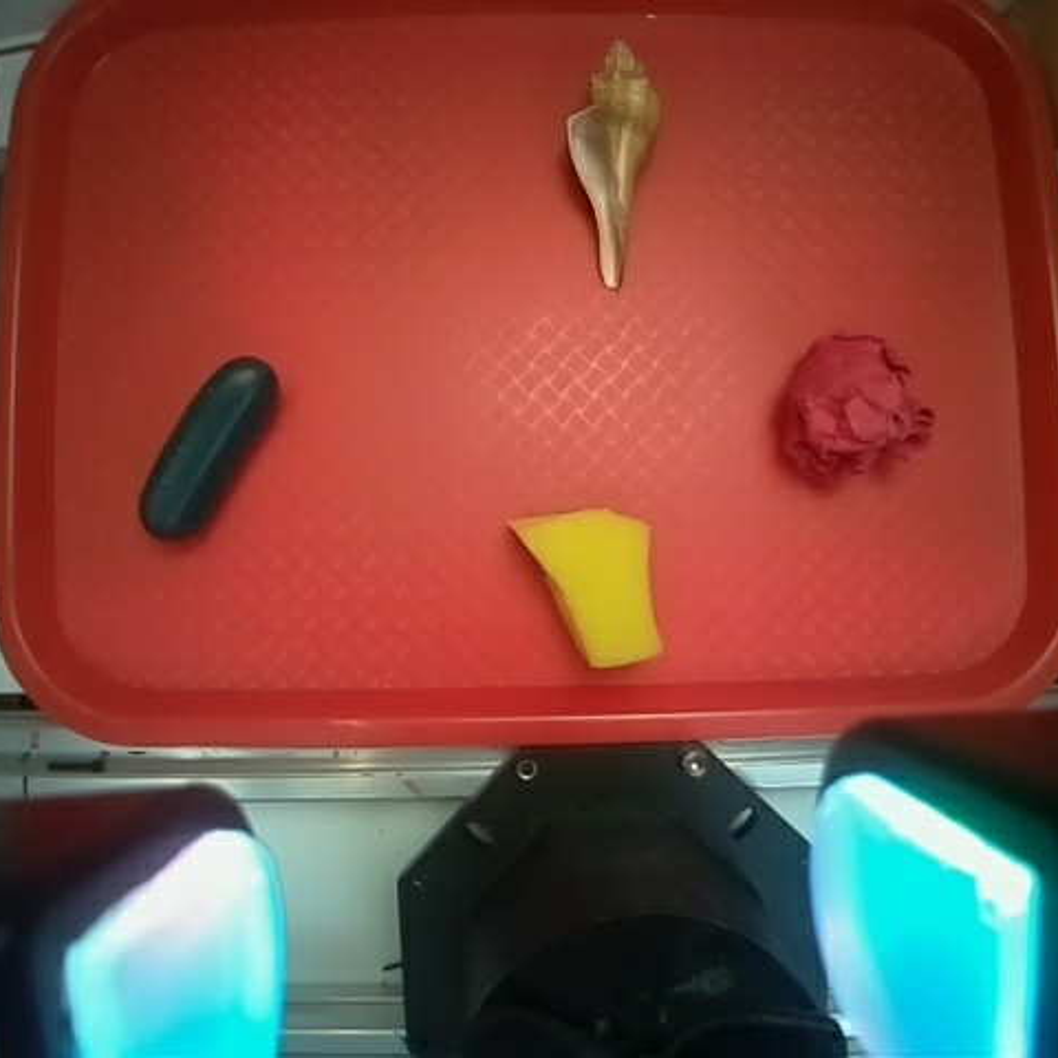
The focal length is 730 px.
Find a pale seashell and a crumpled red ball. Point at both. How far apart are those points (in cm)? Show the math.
Pale seashell: at (613, 155), depth ≈ 27.4 cm
Crumpled red ball: at (851, 406), depth ≈ 25.0 cm
Difference across the image ≈ 12.9 cm
Depth difference = 27.4 − 25.0 = 2.4 cm
Distance = √(difference across the image² + depth difference²) = √(12.9² + 2.4²) = 13.1 cm
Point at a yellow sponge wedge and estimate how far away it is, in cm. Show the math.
Position in the image: (591, 583)
Opposite edges: (576, 513), (596, 668)
Size in the image = √((596 − 576)² + (668 − 513)²) = 156 px
Physical size ≈ 5.4 cm
Distance = focal length × physical size / size in the image = 730 × 5.4 / 156 = 25.3 cm
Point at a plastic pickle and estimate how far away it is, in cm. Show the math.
Position in the image: (208, 448)
Opposite edges: (154, 537), (261, 362)
Size in the image = √((261 − 154)² + (537 − 362)²) = 205 px
Physical size ≈ 7.5 cm
Distance = focal length × physical size / size in the image = 730 × 7.5 / 205 = 26.7 cm
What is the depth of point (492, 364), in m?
0.284
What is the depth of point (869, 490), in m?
0.286
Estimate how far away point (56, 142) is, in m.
0.281
